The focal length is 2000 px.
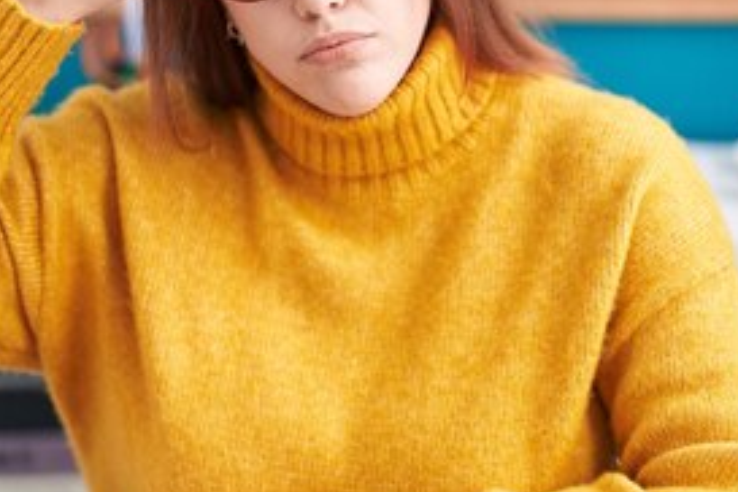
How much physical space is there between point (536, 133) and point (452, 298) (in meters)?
0.15

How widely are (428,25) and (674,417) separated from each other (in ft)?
1.23

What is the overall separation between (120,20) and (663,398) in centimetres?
134

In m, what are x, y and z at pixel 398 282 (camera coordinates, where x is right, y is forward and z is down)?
(0.02, 1.57, 0.03)

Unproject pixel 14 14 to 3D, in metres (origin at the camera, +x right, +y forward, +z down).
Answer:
(-0.27, 1.50, -0.17)

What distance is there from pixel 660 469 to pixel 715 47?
51.5 inches

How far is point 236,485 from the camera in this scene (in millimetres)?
1520

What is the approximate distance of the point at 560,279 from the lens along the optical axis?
1.52m

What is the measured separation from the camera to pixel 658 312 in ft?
4.84

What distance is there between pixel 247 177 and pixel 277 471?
25cm

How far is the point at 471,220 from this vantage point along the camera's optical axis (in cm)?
156

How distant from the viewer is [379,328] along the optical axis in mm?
1555

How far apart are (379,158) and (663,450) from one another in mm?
323

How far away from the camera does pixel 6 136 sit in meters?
1.53

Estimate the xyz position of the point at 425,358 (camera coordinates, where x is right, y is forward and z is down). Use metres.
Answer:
(0.04, 1.53, 0.09)

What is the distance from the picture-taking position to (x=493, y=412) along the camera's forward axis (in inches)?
59.5

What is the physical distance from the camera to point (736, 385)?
1.43m

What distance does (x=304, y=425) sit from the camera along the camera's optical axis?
4.98 ft
